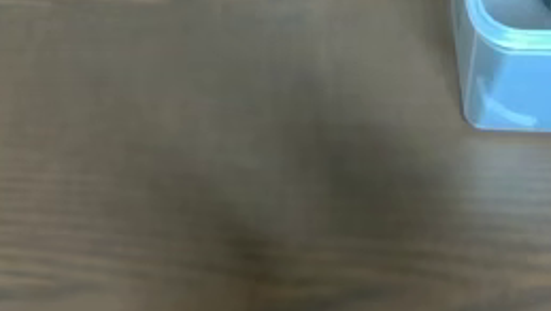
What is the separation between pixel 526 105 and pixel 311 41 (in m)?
0.129

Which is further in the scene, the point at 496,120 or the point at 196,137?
the point at 196,137

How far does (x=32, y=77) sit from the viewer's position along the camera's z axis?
0.409 metres

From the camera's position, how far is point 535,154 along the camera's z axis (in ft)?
1.184

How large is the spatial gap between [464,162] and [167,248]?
15.8 centimetres

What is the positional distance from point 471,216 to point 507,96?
0.062 metres

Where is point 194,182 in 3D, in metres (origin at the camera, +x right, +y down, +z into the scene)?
(-0.043, 0.013, 0.369)

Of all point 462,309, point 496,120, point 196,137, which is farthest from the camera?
point 196,137

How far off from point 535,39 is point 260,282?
0.550 ft

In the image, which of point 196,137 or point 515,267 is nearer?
point 515,267

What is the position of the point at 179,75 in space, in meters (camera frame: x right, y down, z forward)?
(-0.056, -0.047, 0.401)

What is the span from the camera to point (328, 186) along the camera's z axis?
1.187 ft

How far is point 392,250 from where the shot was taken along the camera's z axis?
344 mm

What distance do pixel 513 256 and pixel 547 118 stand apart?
2.82 inches

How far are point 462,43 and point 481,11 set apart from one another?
6.2 cm

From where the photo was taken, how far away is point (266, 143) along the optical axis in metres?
0.376

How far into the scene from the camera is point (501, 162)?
0.361m

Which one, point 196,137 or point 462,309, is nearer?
point 462,309

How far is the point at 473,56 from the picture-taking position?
0.317 metres

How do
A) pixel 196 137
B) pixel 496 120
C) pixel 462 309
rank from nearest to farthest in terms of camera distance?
pixel 462 309 < pixel 496 120 < pixel 196 137

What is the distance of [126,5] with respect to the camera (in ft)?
1.408

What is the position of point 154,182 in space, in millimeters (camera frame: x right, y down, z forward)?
(-65, 13, 371)

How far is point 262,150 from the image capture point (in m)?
0.375
